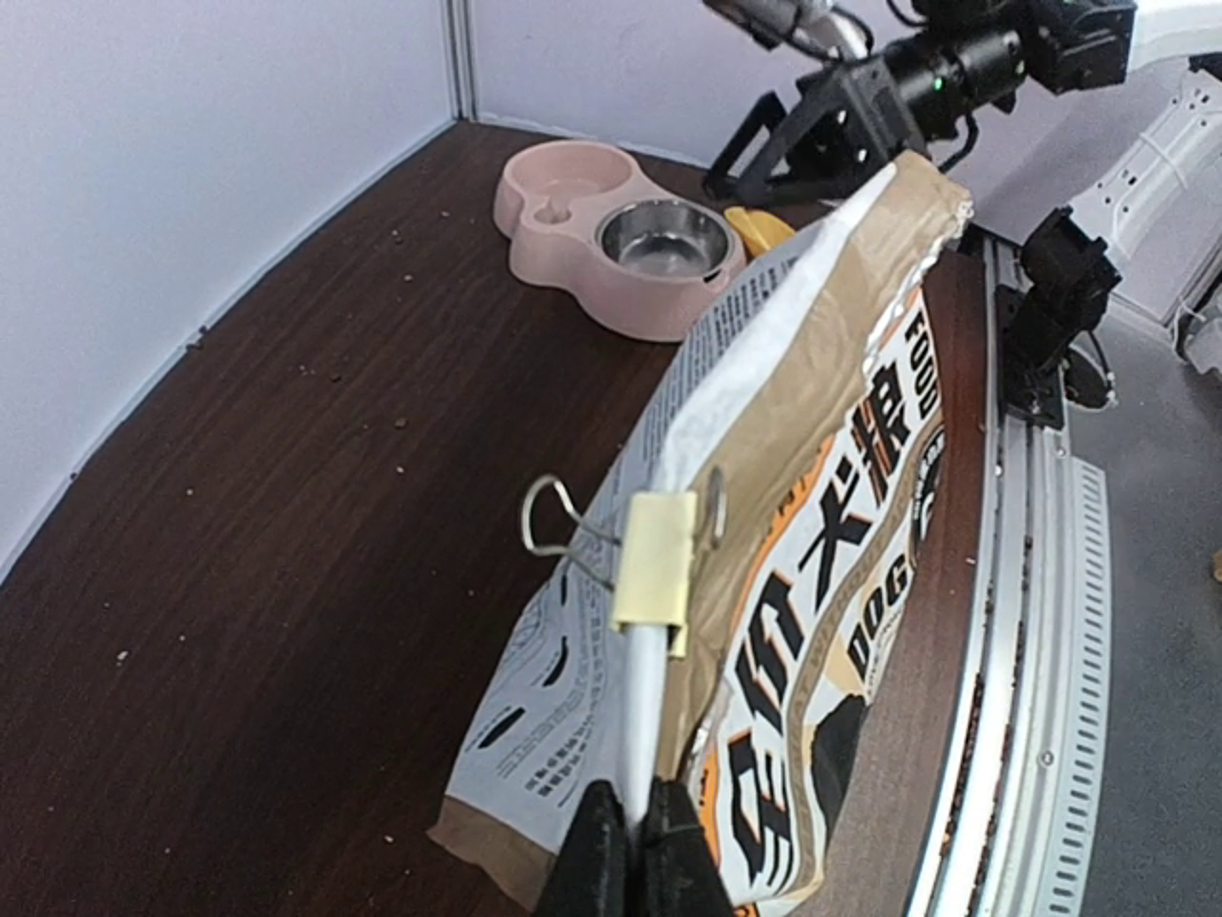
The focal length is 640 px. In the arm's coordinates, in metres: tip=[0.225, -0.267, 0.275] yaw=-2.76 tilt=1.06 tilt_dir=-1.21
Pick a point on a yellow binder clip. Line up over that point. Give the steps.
Yellow binder clip: at (655, 558)
Spot straight below the gripper: (621, 866)
Gap right in the image ~ 0.002 m
Gap up in the image ~ 0.038 m
Image right, in the arm's axes = (cos(yaw), sin(yaw)) = (cos(-2.76), sin(-2.76)) = (-0.928, -0.372)
Image up, in the arm's axes = (-sin(yaw), cos(yaw)) = (0.372, -0.928)
Move = gap right * image right + gap up * image up = 0.002 * (-0.928, -0.372) + 0.038 * (0.372, -0.928) = (0.012, -0.036) m
New position = tip + move = (0.225, -0.267) + (0.012, -0.036) = (0.237, -0.303) m
Distance to move = sqrt(0.012**2 + (-0.036)**2) = 0.038 m
Lined up already (within 0.02 m)? 0.038 >= 0.02, so no
